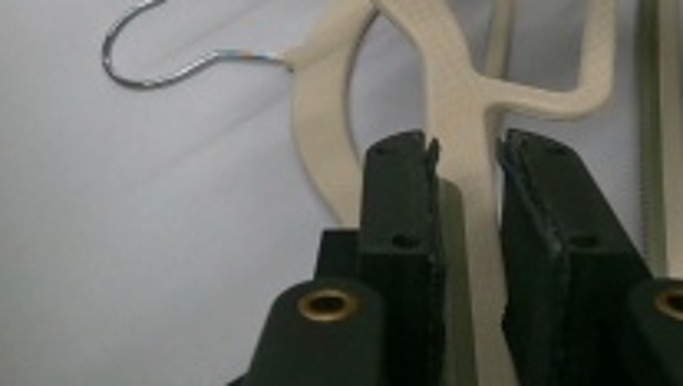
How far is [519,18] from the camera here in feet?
0.79

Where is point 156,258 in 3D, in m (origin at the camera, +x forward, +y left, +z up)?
(0.221, 0.055, -0.019)

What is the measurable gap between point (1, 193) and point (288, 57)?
0.11 m

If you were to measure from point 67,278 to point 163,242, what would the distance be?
31 millimetres

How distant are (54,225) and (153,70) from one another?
66mm

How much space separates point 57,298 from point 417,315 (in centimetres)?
18.2

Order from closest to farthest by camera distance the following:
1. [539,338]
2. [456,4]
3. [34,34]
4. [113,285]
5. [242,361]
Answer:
1. [539,338]
2. [242,361]
3. [113,285]
4. [456,4]
5. [34,34]

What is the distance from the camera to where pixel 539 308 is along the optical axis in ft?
0.22

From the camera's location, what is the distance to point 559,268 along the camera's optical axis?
6.3 centimetres

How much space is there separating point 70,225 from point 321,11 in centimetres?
11.3

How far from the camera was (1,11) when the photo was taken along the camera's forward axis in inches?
11.94

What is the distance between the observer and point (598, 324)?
6.4 centimetres

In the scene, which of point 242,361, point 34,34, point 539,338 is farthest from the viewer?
point 34,34

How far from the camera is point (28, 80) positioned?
27.7 cm

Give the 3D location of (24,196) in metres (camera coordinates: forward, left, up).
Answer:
(0.246, 0.105, -0.001)

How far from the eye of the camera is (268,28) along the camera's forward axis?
26.4 cm

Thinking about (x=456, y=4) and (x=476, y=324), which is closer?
(x=476, y=324)

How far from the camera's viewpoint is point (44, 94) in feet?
0.89

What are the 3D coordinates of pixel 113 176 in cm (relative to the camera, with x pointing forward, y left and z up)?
(24.2, 7.4, 0.6)

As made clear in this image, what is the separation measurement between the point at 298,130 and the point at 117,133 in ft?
0.22

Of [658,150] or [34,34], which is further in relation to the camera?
[34,34]

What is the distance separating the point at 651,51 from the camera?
217 millimetres

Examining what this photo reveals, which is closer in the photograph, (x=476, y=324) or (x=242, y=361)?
(x=476, y=324)
